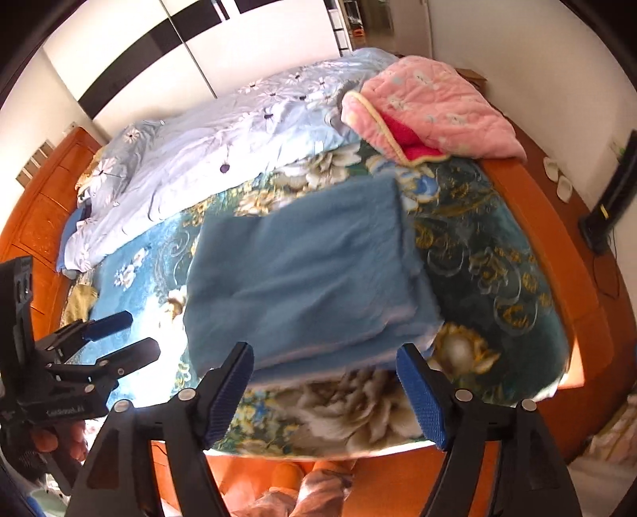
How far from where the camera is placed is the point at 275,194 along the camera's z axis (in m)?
0.564

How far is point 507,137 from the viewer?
15.17 inches

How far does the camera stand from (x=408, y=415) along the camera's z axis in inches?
12.18

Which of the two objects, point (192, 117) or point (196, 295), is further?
point (192, 117)

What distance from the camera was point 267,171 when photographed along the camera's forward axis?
24.12 inches

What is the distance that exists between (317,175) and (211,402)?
565 mm

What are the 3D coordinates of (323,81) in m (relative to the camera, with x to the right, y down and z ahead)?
(0.004, -0.819, 0.780)

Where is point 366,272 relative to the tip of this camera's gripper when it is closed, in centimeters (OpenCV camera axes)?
(3.2, -4.1, 4.8)

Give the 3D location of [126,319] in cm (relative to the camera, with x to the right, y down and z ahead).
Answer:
(-20.9, 4.4, 19.7)

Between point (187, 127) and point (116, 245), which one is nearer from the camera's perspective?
point (116, 245)

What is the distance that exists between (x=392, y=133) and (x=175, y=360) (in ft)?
2.255

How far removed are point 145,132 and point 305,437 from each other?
173.9cm

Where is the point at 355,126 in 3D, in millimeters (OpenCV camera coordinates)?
(76, -349, 484)

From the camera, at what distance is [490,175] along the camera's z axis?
42.4cm

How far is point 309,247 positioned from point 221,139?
729mm

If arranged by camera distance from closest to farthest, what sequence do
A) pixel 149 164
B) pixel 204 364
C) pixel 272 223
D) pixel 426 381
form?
pixel 426 381, pixel 204 364, pixel 272 223, pixel 149 164

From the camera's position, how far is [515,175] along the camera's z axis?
39.6 cm

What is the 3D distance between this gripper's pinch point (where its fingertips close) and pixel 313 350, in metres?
0.060

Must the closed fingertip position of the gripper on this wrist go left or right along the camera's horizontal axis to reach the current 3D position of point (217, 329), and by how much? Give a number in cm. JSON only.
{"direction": "left", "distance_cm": 8.9}

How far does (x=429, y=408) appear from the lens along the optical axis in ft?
0.251

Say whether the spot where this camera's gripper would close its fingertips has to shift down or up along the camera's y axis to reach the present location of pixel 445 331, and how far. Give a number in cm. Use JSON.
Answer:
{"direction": "down", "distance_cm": 4.6}

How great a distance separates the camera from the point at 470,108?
1.363ft

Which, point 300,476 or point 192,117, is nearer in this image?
point 300,476

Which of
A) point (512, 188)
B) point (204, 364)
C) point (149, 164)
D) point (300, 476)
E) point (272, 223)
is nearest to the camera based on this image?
point (204, 364)

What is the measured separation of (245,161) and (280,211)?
468 mm

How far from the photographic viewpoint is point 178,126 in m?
1.024

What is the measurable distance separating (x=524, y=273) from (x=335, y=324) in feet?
1.254
